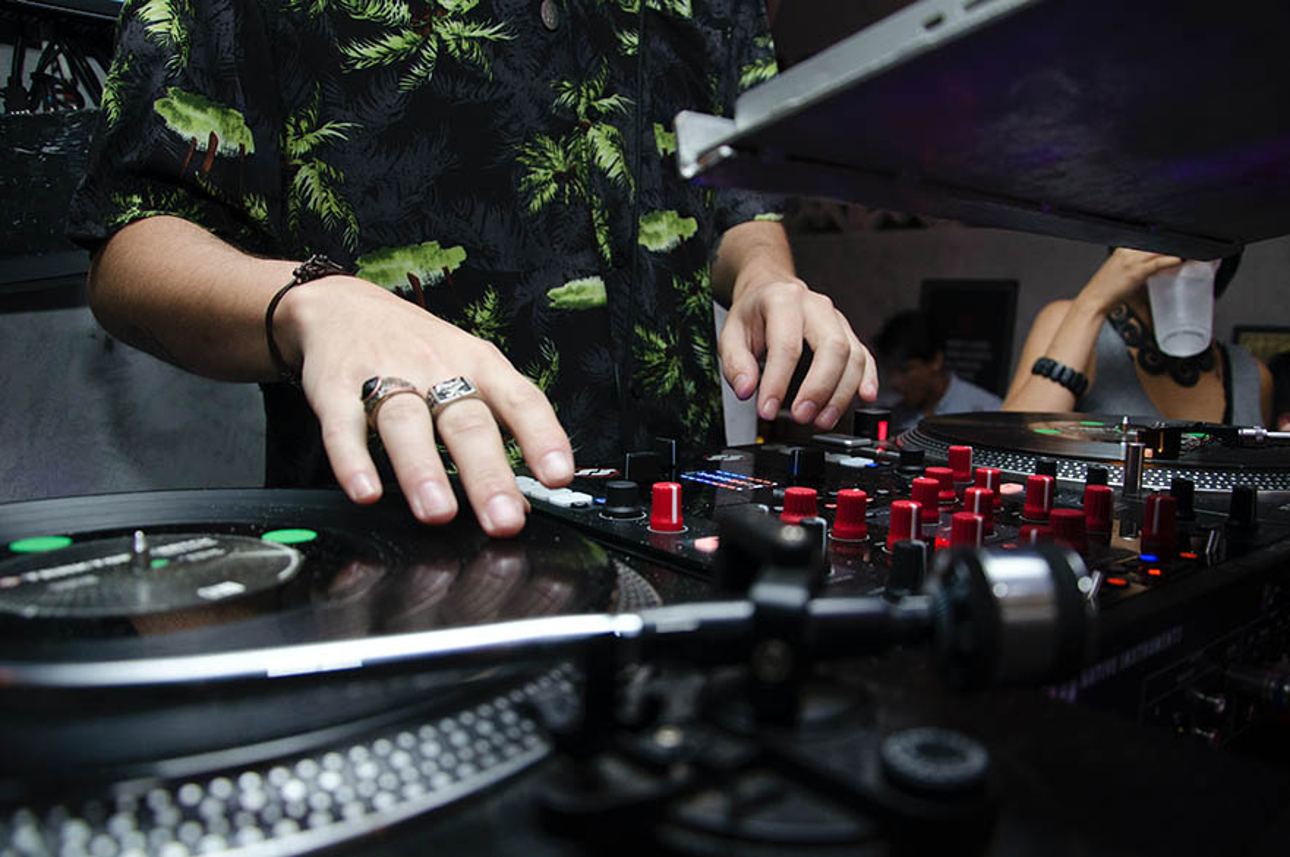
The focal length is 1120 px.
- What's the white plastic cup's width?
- About 6.6 cm
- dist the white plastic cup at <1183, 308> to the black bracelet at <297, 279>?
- About 97.4 cm
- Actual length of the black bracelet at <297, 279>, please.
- About 6.3 cm
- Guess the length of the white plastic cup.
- About 10.0 cm
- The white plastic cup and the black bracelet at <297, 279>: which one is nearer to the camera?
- The black bracelet
